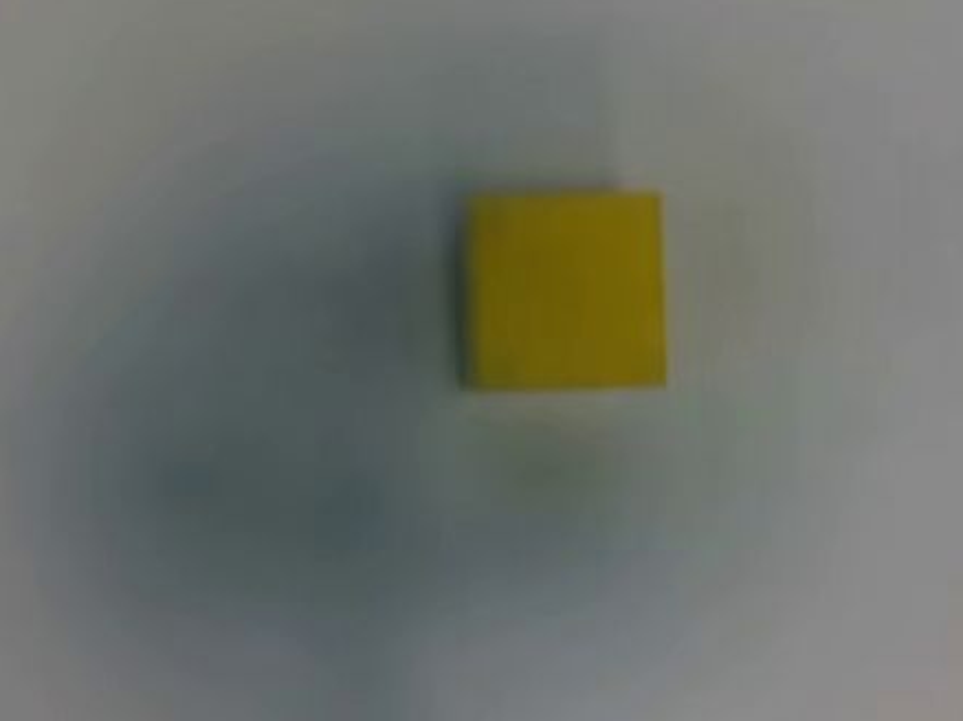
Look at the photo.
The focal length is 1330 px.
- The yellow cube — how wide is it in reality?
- about 0.04 m
